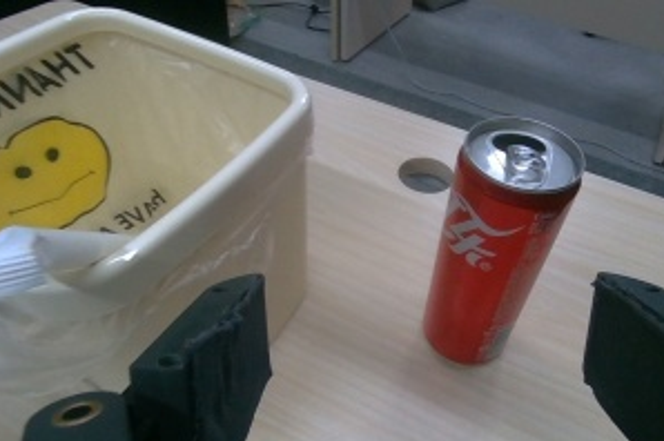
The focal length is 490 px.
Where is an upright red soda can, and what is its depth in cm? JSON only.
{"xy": [495, 252], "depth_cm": 22.7}
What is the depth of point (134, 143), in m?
0.32
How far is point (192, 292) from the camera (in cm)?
19.8
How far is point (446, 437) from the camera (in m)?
0.28
